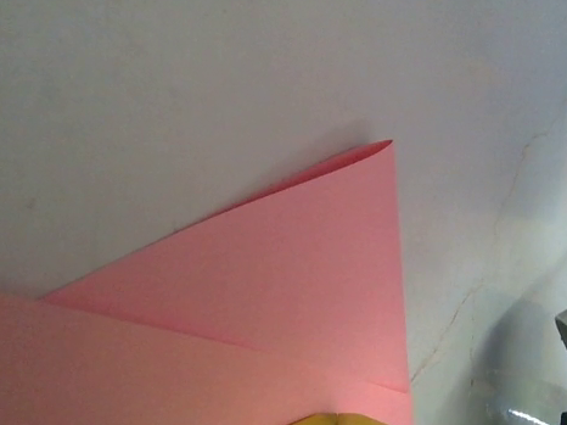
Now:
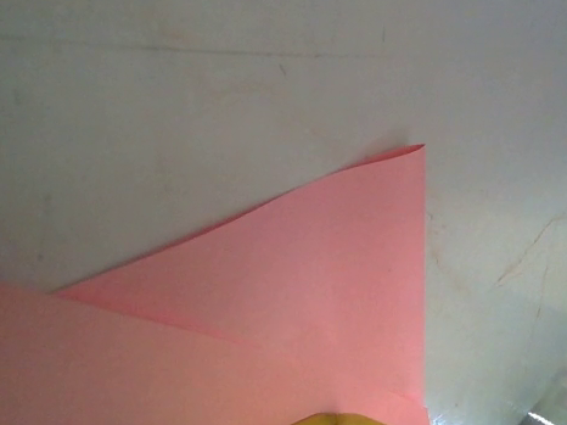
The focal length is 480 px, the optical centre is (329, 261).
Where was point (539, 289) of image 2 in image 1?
[466, 363]
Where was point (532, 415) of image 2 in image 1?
out of view
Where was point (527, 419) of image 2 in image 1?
out of view
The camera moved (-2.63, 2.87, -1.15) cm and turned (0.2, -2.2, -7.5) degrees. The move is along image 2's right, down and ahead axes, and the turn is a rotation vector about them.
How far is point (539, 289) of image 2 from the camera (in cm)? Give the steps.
Same point in image 1: (466, 363)
Lens distortion: small
With the camera's turn undone = (466, 363) rotated by (-0.2, 2.2, 7.5) degrees = (471, 384)
Disparity in y = 384 - 289 = 95 px
Pixels from centre = 384 - 261 = 123 px
Depth = (focal length * move down - pixels from centre * move ahead) / disparity = (480 * 2.87 - 123 * (-1.15)) / 95 = (1377.6 - (-141.45)) / 95 = 1519.05 / 95 = 16.0 cm
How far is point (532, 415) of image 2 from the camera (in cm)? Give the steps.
Same point in image 1: out of view, so can't triangulate
Depth ~ 20.2 cm
